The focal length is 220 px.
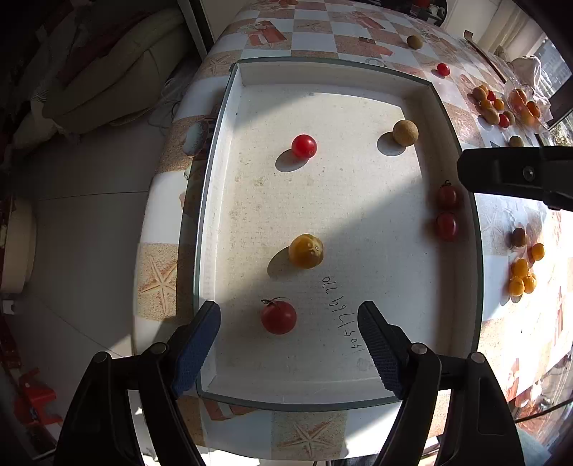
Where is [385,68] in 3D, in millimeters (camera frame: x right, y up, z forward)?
(99, 181, 156)

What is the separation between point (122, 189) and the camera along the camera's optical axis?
0.813 metres

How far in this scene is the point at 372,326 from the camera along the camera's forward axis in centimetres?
9.2

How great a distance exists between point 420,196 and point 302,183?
104 mm

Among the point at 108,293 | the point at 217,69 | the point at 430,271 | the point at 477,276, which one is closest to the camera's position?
the point at 477,276

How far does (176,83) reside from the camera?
0.886 m

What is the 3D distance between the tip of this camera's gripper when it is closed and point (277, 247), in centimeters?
4.6

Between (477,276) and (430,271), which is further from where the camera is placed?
(430,271)

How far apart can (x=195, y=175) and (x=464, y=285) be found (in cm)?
24.9

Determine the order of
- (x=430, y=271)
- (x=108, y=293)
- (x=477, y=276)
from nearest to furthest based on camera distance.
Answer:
(x=477, y=276)
(x=430, y=271)
(x=108, y=293)

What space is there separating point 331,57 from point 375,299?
28.5cm

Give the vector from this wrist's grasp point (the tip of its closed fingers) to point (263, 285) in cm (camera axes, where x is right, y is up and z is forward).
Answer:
(-1.8, 0.6, 2.7)

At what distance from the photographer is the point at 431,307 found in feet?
0.491

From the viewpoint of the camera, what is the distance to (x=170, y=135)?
0.603 ft

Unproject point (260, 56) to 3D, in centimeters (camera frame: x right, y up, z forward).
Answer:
(-3.5, 24.0, 20.4)

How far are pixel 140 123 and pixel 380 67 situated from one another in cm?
124.9

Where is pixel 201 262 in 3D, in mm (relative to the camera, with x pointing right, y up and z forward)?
(-56, -11, 134)

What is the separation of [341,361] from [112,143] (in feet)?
4.728

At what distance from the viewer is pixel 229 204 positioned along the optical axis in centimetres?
16.9

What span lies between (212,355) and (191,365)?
0.284 feet

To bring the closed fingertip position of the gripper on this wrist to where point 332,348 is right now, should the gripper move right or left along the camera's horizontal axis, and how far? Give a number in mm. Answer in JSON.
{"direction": "right", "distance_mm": 32}

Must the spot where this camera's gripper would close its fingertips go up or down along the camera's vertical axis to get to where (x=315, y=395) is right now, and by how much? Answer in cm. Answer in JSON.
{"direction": "down", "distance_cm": 7.0}

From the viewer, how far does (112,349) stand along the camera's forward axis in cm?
69.6

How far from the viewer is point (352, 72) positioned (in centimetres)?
16.9

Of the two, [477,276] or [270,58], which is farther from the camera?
[270,58]

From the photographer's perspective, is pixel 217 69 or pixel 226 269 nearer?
pixel 226 269

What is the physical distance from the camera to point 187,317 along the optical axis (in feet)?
0.509
